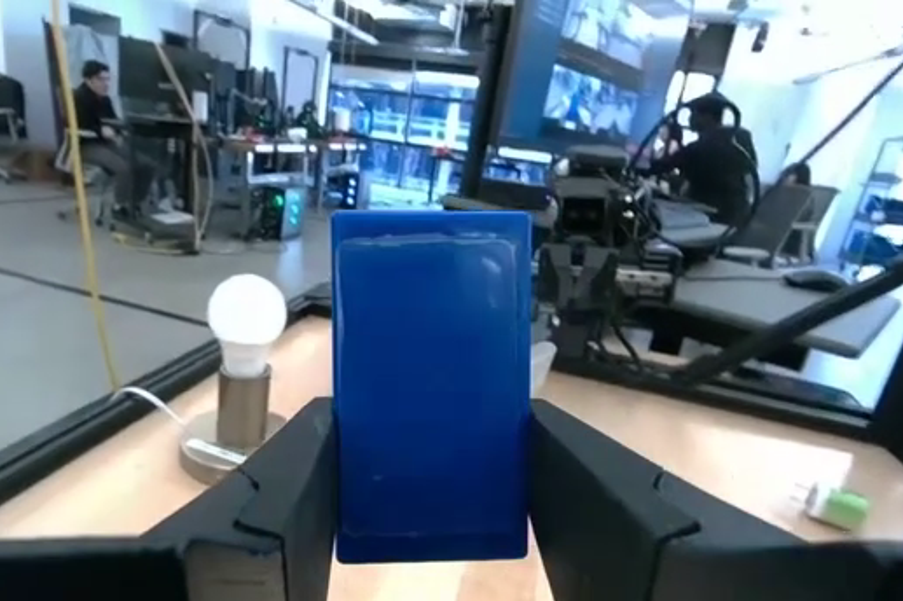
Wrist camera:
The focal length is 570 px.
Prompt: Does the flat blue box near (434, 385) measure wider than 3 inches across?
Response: No

